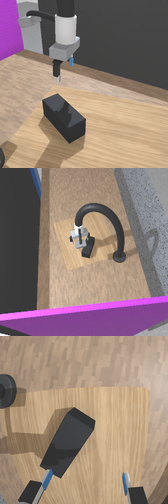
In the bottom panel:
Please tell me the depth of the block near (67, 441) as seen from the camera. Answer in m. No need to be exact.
The block near (67, 441) sits about 0.22 m away.
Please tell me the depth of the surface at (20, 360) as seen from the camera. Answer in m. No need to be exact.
The surface at (20, 360) sits about 0.26 m away.
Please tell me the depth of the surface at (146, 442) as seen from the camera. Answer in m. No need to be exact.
The surface at (146, 442) sits about 0.27 m away.
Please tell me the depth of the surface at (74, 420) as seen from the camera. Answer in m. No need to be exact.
The surface at (74, 420) sits about 0.21 m away.
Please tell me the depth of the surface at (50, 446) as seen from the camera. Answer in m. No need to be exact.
The surface at (50, 446) sits about 0.23 m away.
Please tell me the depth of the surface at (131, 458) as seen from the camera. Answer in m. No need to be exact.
The surface at (131, 458) sits about 0.28 m away.
